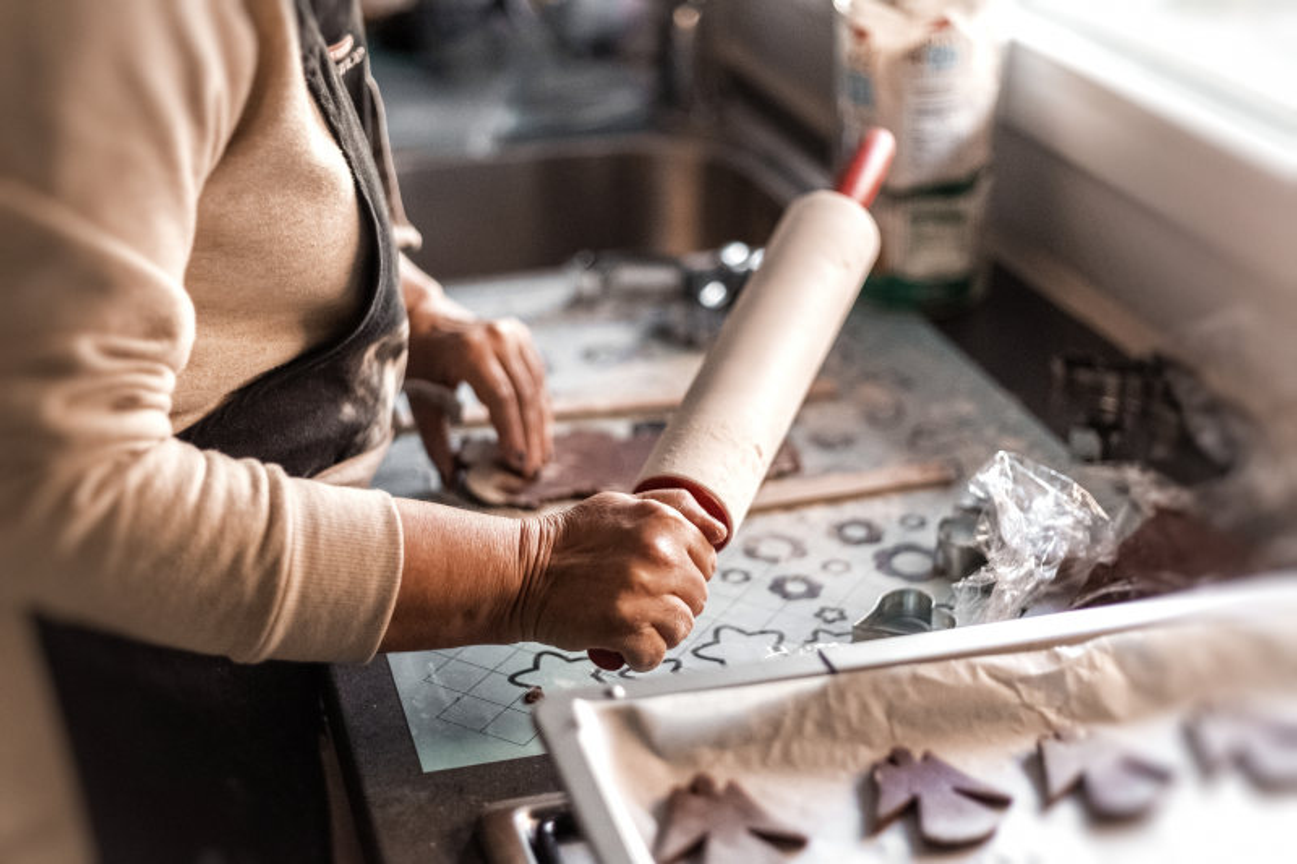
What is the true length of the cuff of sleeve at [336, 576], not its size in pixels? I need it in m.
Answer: 0.09
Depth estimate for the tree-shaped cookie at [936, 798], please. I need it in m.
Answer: 1.10
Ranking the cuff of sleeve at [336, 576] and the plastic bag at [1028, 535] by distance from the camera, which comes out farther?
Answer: plastic bag
